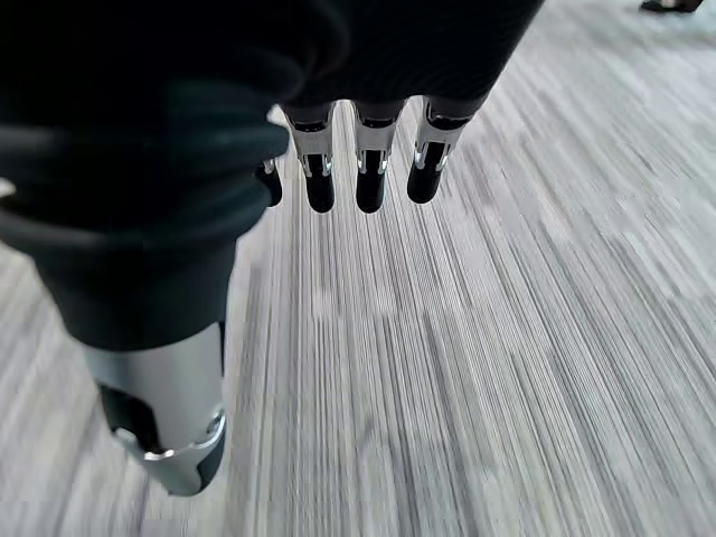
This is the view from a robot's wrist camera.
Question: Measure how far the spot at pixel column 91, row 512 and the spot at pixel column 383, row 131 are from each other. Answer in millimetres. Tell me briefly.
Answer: 542 millimetres

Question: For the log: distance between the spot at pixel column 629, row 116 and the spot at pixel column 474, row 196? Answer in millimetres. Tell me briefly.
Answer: Approximately 525 millimetres.

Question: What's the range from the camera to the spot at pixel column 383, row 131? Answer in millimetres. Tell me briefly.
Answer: It's about 135 millimetres away.

